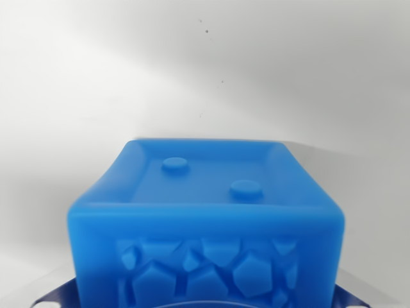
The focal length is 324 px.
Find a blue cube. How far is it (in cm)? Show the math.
Pixel: (205, 224)
Opposite edges: (68, 223), (343, 223)
Size in pixels = 343 - 68 = 275 px
Physical size ~ 5.7 cm
Distance from the camera = focal length * physical size / size in pixels = 324 * 5.7 / 275 = 6.7 cm
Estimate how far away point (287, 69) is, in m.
0.11
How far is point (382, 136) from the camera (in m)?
0.11
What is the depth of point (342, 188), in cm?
11.8
